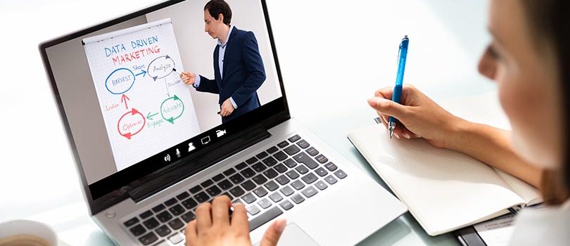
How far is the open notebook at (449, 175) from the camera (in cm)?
86.8
